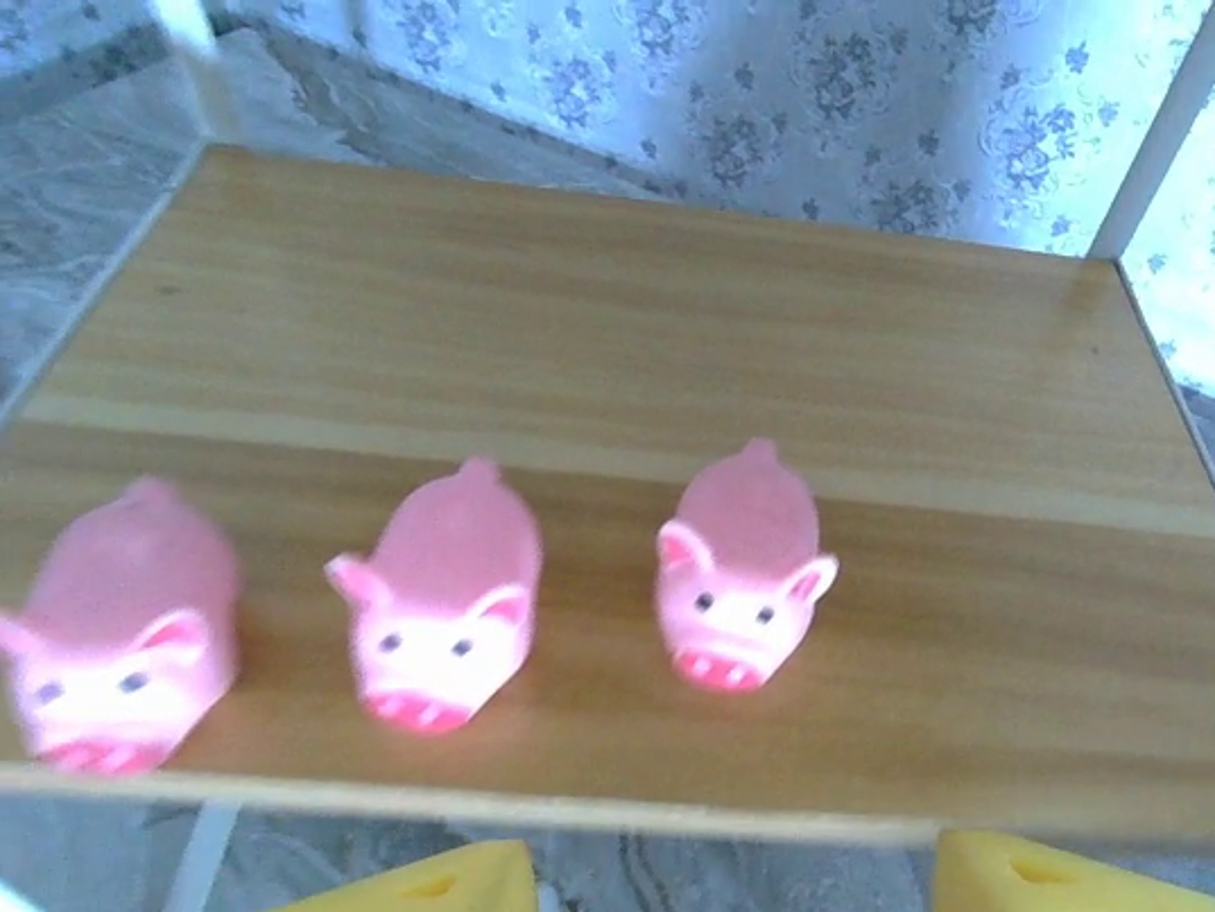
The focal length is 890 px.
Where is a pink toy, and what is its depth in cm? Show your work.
Pixel: (121, 646)
Endpoints: (43, 566), (205, 711)
Size in the image = √((205 − 43)² + (711 − 566)²) = 217 px
True size ≈ 3.5 cm
Distance from the camera = focal length × true size ÷ size in the image = 890 × 3.5 ÷ 217 = 14.4 cm
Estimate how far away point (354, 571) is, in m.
0.15
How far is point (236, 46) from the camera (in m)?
0.62
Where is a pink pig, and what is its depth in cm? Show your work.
Pixel: (442, 598)
Endpoints: (355, 677), (536, 526)
Size in the image = √((536 − 355)² + (677 − 526)²) = 236 px
True size ≈ 4.2 cm
Distance from the camera = focal length × true size ÷ size in the image = 890 × 4.2 ÷ 236 = 15.8 cm
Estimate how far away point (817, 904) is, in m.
0.31
